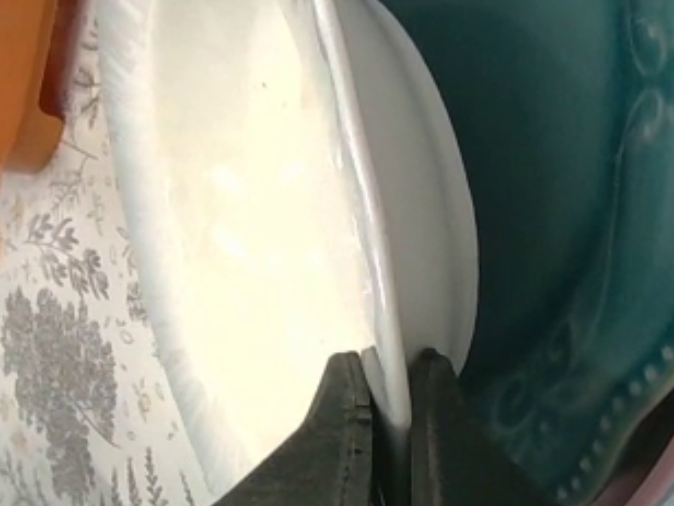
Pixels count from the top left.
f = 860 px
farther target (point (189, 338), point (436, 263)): point (189, 338)
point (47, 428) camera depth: 46.5 cm
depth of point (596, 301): 15.3 cm
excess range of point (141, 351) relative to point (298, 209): 16.6 cm
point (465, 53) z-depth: 18.8 cm
